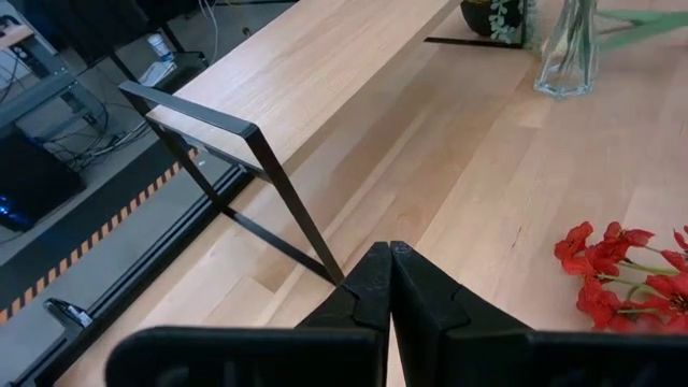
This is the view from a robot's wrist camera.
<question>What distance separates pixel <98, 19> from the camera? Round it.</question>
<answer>Roughly 3.03 meters.</answer>
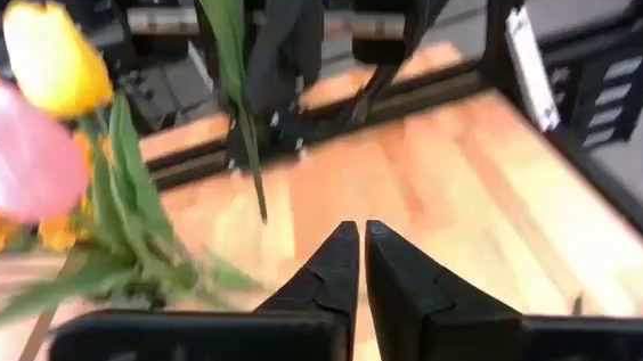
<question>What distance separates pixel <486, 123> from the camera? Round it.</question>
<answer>Roughly 0.51 meters.</answer>
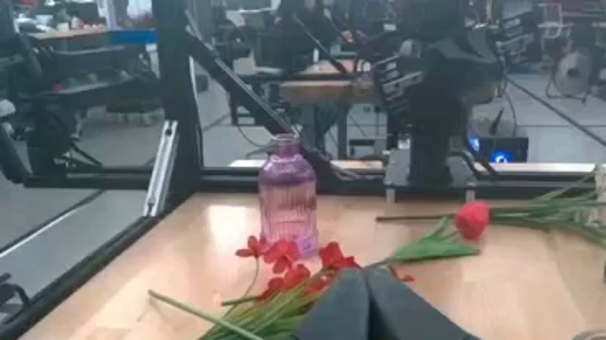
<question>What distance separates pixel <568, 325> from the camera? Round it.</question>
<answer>Roughly 0.43 meters.</answer>
